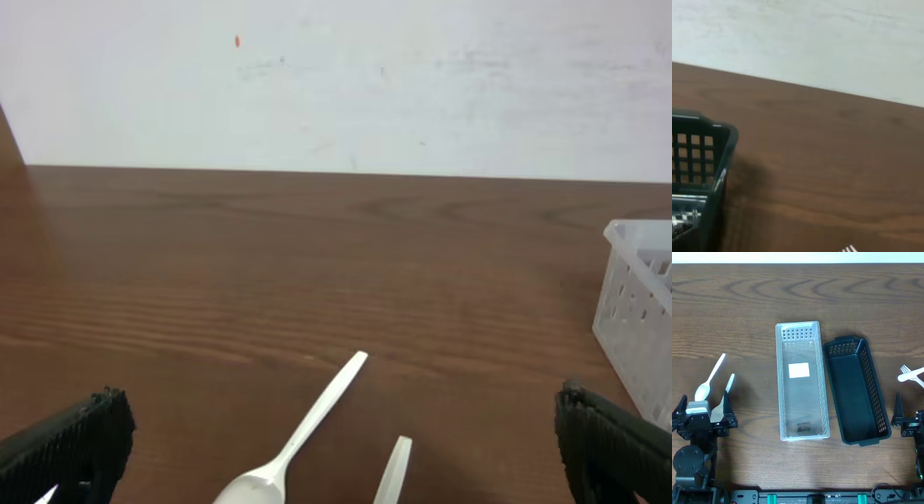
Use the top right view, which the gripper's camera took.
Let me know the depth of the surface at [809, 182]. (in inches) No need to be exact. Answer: 15 inches
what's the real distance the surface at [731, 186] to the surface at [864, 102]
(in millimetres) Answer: 320 millimetres
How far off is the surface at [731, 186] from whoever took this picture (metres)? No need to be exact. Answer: 0.36 metres
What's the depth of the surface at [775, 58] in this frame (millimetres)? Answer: 602 millimetres
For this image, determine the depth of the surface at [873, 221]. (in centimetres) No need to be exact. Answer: 33 centimetres
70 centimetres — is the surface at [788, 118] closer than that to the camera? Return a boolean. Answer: true
